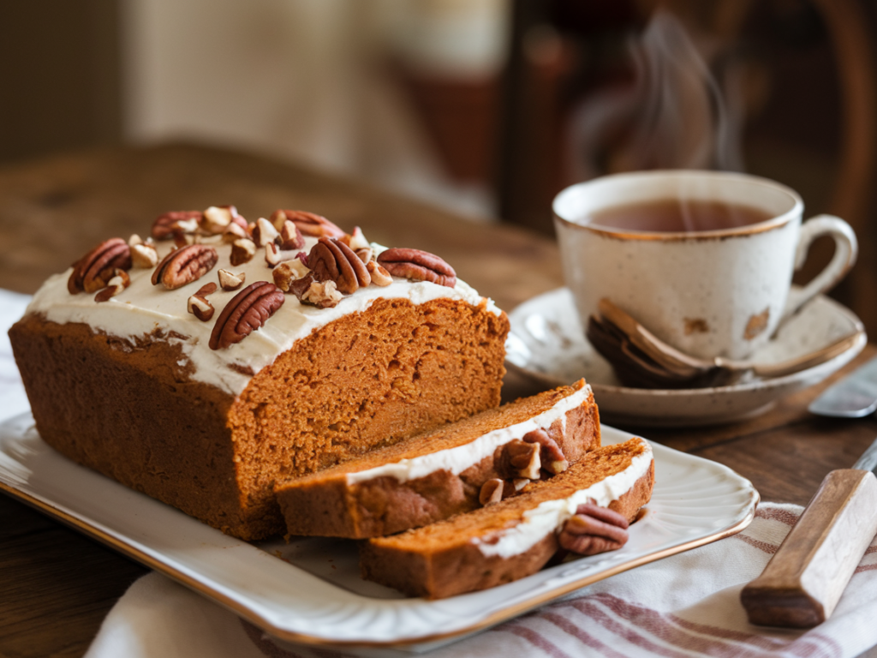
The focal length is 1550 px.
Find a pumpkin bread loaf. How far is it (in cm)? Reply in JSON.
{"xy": [248, 357], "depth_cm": 48.9}
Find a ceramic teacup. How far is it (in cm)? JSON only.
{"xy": [695, 260], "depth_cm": 59.1}
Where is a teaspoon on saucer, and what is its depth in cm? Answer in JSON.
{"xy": [677, 364], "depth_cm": 59.8}
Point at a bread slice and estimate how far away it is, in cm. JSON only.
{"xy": [433, 469], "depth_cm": 47.5}
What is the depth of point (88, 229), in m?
0.835
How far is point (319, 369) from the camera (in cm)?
50.4
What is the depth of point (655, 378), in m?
0.597
